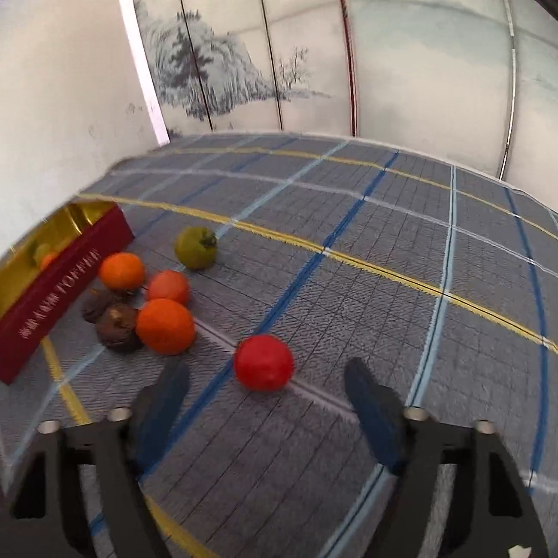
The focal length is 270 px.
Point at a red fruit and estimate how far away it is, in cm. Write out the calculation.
Position in the image: (264, 363)
Endpoints: (234, 362), (293, 362)
Size in pixels = 293 - 234 = 59 px
Physical size ≈ 3.0 cm
Depth = focal length × physical size / size in pixels = 270 × 3.0 / 59 = 13.7 cm
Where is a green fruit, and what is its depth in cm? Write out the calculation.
Position in the image: (197, 243)
Endpoints: (195, 226), (195, 270)
Size in pixels = 270 - 226 = 44 px
Physical size ≈ 3.6 cm
Depth = focal length × physical size / size in pixels = 270 × 3.6 / 44 = 22.1 cm
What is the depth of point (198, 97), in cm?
119.3
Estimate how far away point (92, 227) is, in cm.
22.5
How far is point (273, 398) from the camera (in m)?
0.137
